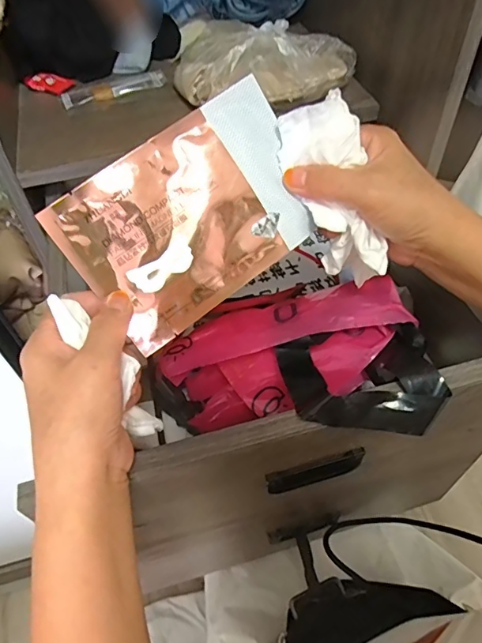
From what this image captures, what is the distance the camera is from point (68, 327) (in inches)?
10.51

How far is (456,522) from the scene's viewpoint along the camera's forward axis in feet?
3.43

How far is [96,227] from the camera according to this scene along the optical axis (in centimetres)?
28.1

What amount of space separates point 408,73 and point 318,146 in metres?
0.21

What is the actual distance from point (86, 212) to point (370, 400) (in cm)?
20.7

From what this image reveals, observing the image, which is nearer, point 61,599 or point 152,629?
point 61,599

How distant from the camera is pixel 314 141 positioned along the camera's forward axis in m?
0.29

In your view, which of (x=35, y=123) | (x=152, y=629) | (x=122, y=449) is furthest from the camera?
(x=152, y=629)

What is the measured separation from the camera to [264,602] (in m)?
0.53

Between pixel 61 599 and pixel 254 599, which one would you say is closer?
pixel 61 599

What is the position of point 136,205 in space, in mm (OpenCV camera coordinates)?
(-64, -70, 286)

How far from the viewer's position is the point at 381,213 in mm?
293

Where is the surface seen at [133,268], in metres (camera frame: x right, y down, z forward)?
(-0.066, -0.033, 0.290)

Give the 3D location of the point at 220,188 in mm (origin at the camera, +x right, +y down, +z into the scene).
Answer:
(-13, -84, 296)

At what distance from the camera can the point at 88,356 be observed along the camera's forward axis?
244mm

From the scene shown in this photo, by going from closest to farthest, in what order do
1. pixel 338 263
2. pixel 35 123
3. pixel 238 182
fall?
1. pixel 238 182
2. pixel 338 263
3. pixel 35 123

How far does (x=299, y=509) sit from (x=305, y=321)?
0.718 ft

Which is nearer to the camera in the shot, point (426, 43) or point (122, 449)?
point (122, 449)

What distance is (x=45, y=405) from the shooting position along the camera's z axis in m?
0.24

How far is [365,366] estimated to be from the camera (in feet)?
1.10

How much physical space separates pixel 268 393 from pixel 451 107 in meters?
0.28

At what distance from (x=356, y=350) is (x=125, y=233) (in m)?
0.18

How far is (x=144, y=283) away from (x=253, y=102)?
13.4 cm
